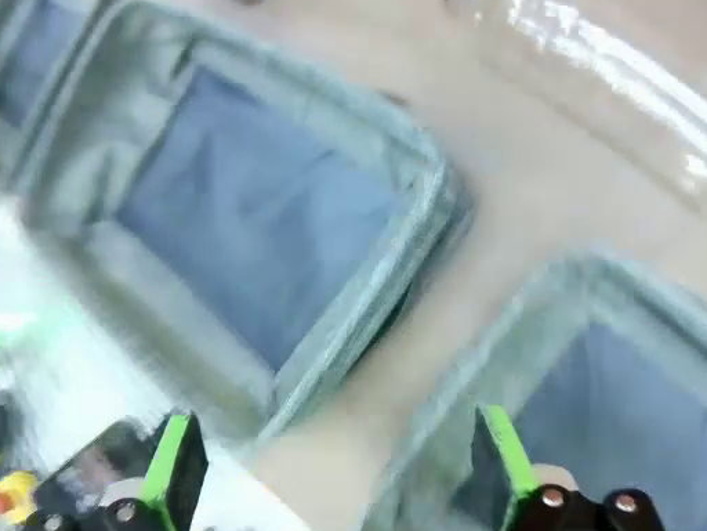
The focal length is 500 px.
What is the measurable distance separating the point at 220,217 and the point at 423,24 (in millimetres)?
217

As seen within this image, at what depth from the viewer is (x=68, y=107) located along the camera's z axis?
33.9cm

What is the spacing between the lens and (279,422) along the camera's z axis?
26.8cm

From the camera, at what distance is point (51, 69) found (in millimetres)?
471

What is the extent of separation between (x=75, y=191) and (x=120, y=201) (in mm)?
43

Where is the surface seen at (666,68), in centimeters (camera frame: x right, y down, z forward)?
(22.2, -14.1, 28.7)

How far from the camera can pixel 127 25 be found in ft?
1.08

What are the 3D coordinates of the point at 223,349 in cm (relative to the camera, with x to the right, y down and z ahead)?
(-9.9, 6.3, 36.9)

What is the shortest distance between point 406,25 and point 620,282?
0.24 metres

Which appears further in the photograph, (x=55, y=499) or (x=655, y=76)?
(x=55, y=499)

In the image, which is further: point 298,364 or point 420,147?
point 298,364

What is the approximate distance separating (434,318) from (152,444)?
0.36m

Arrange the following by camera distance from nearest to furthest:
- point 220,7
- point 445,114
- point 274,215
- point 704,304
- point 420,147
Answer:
point 420,147 → point 704,304 → point 445,114 → point 274,215 → point 220,7

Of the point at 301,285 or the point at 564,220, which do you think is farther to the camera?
the point at 301,285

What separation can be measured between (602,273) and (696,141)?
0.484 ft

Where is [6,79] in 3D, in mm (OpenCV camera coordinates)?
(-445, -249, 508)

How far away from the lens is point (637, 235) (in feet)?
0.95

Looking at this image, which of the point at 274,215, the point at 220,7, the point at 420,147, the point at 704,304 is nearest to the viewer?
the point at 420,147

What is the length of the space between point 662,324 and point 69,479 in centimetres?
56.4

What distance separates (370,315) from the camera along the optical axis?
26.7 centimetres

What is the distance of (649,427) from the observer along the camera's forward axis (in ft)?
0.89

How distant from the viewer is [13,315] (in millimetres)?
631

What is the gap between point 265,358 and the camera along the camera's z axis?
0.36 meters
